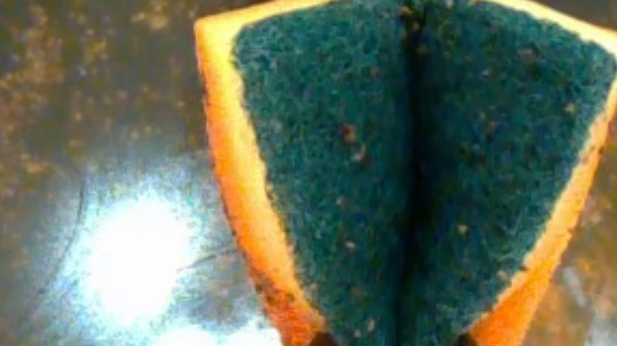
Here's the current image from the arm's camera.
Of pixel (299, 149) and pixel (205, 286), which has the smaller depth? Pixel (299, 149).
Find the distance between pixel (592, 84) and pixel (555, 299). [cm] 10.0 centimetres.
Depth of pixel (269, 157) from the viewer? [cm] 8.4 centimetres.
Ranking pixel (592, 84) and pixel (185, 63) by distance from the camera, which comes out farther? Pixel (185, 63).
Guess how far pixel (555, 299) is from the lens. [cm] 17.0 centimetres.
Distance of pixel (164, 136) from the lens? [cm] 15.7 centimetres.
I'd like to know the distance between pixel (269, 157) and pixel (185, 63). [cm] 7.5 centimetres.
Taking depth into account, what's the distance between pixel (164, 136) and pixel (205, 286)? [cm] 3.6 centimetres.
